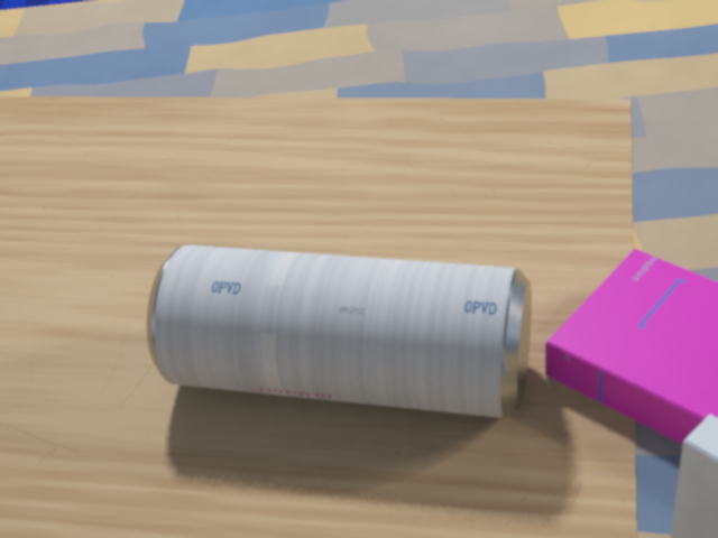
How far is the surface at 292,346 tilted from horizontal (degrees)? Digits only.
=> 60
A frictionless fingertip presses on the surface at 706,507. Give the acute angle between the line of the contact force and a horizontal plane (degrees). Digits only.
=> 0
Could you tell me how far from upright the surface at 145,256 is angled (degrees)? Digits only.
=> 90
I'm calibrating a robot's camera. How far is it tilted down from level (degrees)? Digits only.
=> 42
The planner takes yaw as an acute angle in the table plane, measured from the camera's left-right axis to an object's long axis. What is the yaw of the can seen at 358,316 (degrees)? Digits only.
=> 13
